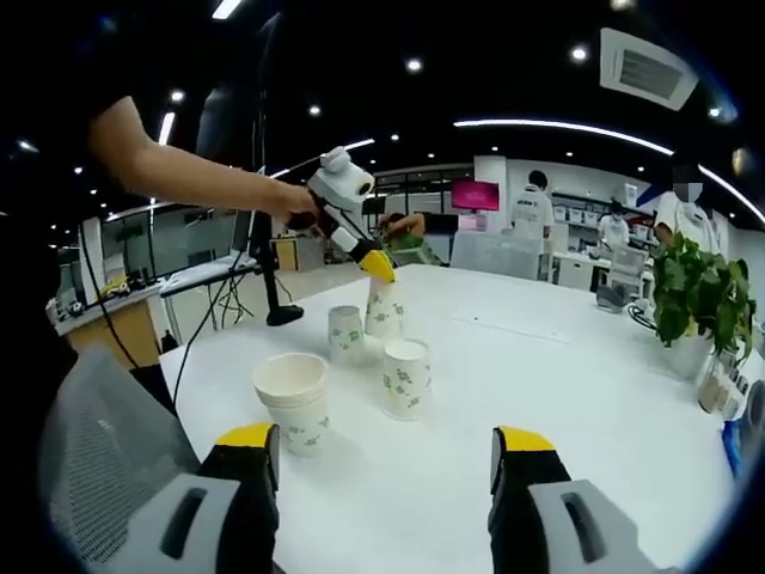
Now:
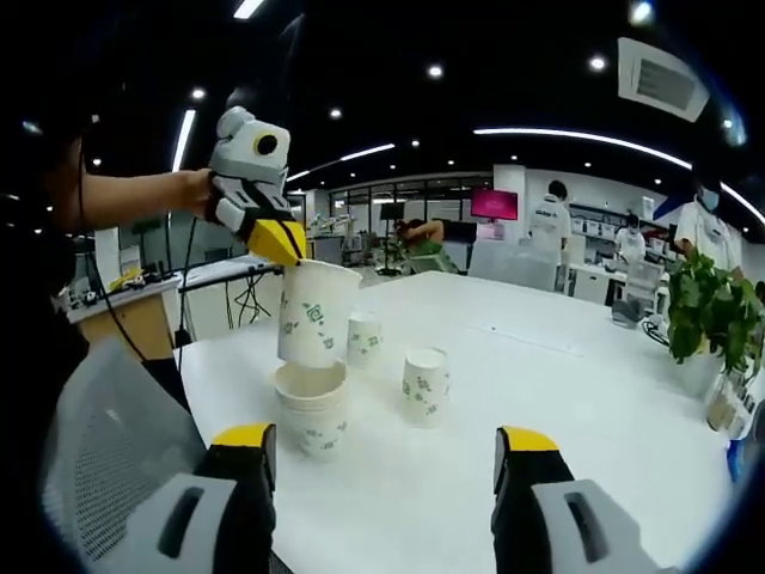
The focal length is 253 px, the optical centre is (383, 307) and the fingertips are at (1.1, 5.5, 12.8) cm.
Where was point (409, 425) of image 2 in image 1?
[391, 418]
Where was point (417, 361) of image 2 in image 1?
[398, 354]
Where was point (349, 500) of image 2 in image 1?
[335, 495]
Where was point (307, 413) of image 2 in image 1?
[289, 410]
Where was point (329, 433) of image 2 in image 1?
[311, 429]
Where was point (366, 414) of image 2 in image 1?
[347, 409]
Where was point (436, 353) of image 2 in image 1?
[418, 345]
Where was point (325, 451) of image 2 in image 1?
[308, 447]
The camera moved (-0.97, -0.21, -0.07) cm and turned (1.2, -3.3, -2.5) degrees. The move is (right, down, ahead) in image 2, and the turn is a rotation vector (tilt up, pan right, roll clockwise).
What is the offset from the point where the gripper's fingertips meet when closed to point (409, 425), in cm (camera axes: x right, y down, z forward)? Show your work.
In image 1: (391, 418)
Lens distortion: small
Corrected for the turn = (391, 418) rotated by (-1.2, 3.3, 2.5) degrees = (401, 425)
Shift in x = 401 - 409 = -8 px, too small to triangulate
Estimated depth ≈ 29.0 cm
Right of the camera ≈ 3.3 cm
Down from the camera ≈ 14.7 cm
From the fingertips = (right, down, depth) - fingertips = (3.3, 14.7, 29.0) - (1.1, 5.5, 12.8) = (2.2, 9.2, 16.2) cm
Is that point where the fingertips would close? no
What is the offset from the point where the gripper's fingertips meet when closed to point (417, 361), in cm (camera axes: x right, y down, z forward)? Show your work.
In image 1: (398, 354)
Lens distortion: small
Corrected for the turn = (398, 354) rotated by (-1.2, 3.3, 2.5) degrees = (411, 361)
Shift in x = 411 - 417 = -6 px, too small to triangulate
Estimated depth ≈ 28.3 cm
Right of the camera ≈ 4.0 cm
Down from the camera ≈ 6.3 cm
From the fingertips = (right, down, depth) - fingertips = (4.0, 6.3, 28.3) - (1.1, 5.5, 12.8) = (2.9, 0.8, 15.5) cm
Is that point where the fingertips would close? no
